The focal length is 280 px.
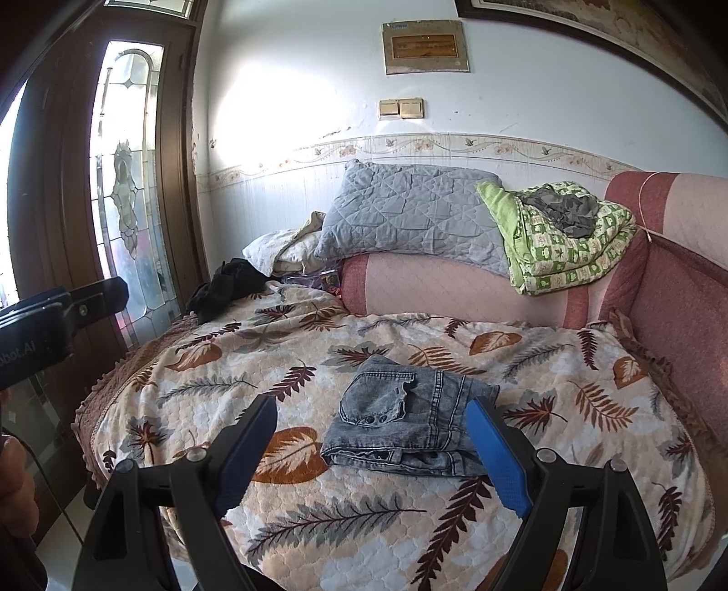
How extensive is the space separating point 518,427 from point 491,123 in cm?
98.2

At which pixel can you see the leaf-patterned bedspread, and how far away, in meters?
[272,363], 0.577 meters

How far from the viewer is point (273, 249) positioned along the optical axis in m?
0.89

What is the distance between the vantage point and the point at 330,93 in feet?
2.78

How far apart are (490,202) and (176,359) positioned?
95.6cm

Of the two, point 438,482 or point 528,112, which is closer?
point 438,482

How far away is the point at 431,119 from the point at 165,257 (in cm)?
126.9

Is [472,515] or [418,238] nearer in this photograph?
[472,515]

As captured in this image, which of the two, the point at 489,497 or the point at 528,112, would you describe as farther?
the point at 528,112

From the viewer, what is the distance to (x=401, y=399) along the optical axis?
1.299 ft

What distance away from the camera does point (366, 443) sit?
0.33m

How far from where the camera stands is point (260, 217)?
1168 mm

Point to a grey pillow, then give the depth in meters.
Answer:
[409, 218], 0.746 meters

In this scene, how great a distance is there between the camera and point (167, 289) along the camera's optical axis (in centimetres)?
105.2

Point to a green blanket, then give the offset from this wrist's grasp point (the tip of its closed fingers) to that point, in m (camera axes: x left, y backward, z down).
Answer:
(564,237), offset (-0.513, -0.445, -0.254)

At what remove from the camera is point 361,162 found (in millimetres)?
891

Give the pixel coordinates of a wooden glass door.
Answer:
(122, 181)

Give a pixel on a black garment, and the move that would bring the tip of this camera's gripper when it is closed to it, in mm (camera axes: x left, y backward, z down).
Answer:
(227, 286), offset (481, -724, -152)

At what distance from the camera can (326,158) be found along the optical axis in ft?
3.20

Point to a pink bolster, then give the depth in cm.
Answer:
[455,291], 76.0 cm

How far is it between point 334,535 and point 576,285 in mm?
797

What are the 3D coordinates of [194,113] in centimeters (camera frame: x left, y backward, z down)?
(89.1, -91.2, -105.5)

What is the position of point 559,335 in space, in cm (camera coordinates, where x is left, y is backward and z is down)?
(-52.6, -63.9, 4.3)
